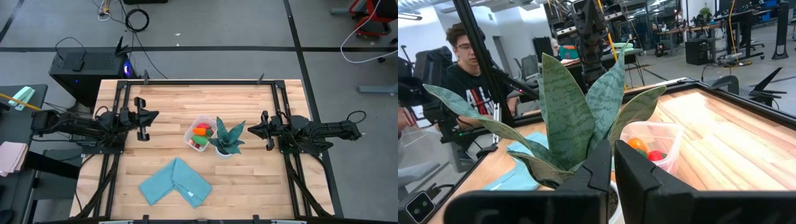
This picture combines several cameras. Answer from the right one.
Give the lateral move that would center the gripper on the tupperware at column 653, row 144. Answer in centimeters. 9.9 cm right.
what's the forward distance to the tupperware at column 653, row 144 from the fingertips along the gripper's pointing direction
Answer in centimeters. 24.1 cm.
